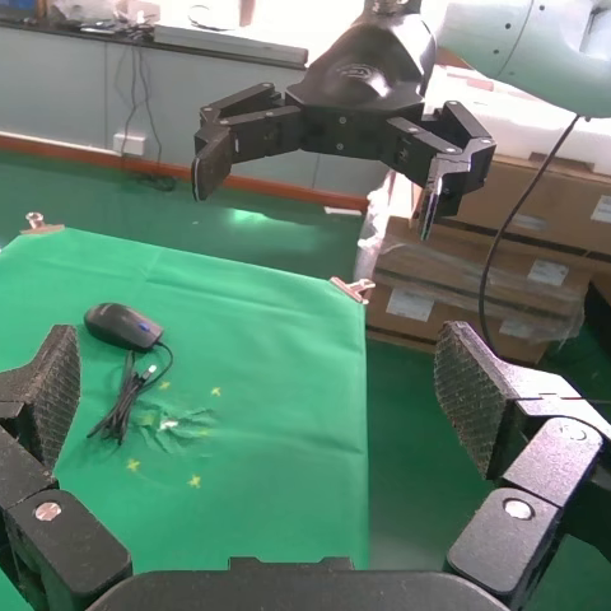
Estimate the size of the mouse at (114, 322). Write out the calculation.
True size ≈ 10.2 cm
Edge pixels: (87, 312), (157, 340)
Size in the image = √((157 - 87)² + (340 - 312)²) = 75 px
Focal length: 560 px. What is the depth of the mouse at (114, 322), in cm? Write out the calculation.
Distance from the camera = focal length × true size / size in the image = 560 × 10.2 / 75 = 76.2 cm
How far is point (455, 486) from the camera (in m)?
1.552
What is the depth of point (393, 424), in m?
1.731
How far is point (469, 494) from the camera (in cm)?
153.4
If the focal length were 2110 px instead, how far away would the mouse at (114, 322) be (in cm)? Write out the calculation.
Distance from the camera = focal length × true size / size in the image = 2110 × 10.2 / 75 = 287.0 cm
